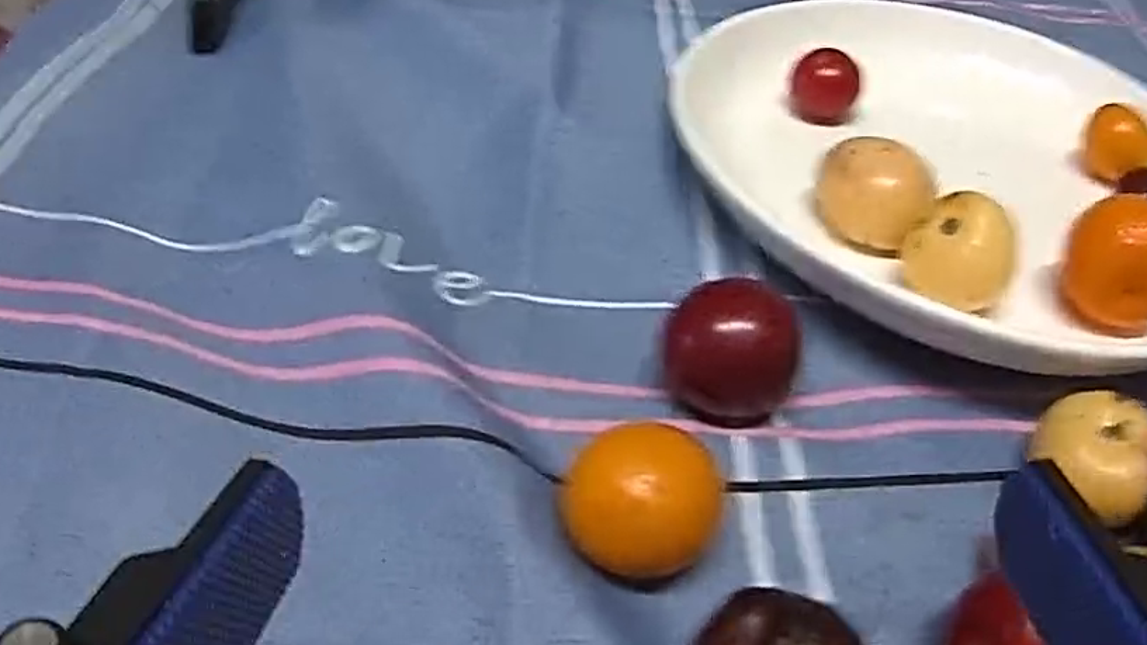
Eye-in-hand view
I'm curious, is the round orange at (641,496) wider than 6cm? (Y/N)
N.
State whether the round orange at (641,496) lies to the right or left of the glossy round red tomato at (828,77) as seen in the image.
Left.
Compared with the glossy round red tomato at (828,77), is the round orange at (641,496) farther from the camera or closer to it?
Closer.
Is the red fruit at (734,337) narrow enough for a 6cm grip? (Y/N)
Y.
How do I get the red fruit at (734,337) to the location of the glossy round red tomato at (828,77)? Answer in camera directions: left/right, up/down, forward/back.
Right 5.4cm; up 9.1cm; forward 13.3cm.
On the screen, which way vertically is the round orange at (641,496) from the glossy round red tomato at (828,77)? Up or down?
Down.
